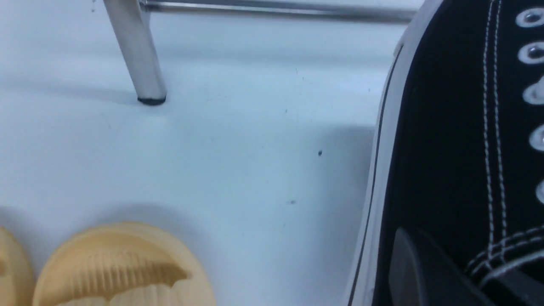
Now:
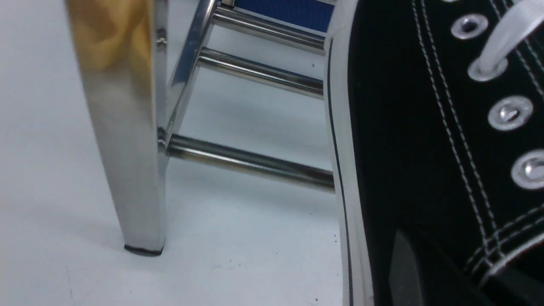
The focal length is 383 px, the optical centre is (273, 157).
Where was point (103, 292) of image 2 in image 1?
[129, 129]
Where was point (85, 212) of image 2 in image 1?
[102, 83]
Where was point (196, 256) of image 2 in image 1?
[190, 101]
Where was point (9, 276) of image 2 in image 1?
[61, 128]
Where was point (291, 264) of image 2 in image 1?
[263, 98]
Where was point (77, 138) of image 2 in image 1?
[84, 36]
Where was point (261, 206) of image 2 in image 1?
[234, 63]
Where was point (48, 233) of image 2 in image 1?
[80, 99]
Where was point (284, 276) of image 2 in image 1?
[259, 106]
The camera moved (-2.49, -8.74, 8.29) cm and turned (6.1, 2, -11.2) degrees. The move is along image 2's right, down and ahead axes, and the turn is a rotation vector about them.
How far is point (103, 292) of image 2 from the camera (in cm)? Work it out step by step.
Match in image 1: (129, 129)
Lens distortion: small
Without the rotation = (129, 129) rotated by (-6.1, -2, 11.2) degrees = (119, 141)
Shift in y = 141 - 292 = -151 px
Pixels from centre = 141 - 157 = -16 px
Depth = (focal length × move down - pixels from centre × move ahead) / shift = (383 × (-8.74) - (-16) × 8.29) / (-151) = (-3347.42 - (-132.64)) / (-151) = -3214.78 / (-151) = 21.3 cm
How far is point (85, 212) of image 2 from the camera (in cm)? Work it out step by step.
Match in image 1: (102, 83)
Lens distortion: small
Without the rotation = (102, 83) rotated by (-6.1, -2, 11.2) degrees = (103, 91)
Shift in y = 91 - 212 = -121 px
Pixels from centre = 91 - 157 = -66 px
Depth = (focal length × move down - pixels from centre × move ahead) / shift = (383 × (-8.74) - (-66) × 8.29) / (-121) = (-3347.42 - (-547.14)) / (-121) = -2800.28 / (-121) = 23.1 cm
